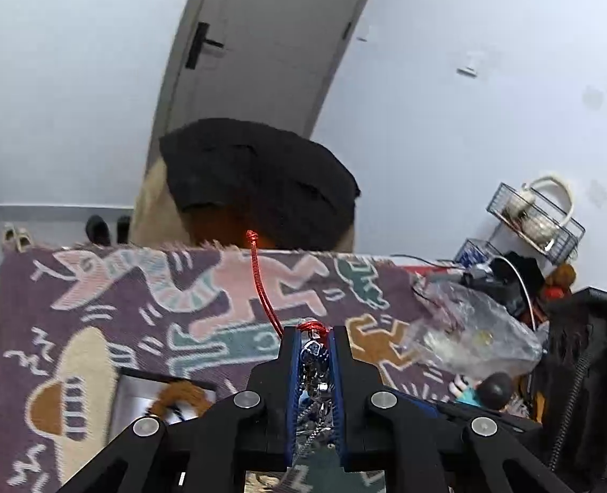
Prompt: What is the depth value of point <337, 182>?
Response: 789 millimetres

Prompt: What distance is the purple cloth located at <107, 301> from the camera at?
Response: 396 millimetres

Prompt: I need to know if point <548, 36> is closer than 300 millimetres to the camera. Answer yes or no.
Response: no

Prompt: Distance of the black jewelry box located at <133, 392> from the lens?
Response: 299 millimetres

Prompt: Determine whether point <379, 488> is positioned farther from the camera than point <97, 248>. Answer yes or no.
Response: no

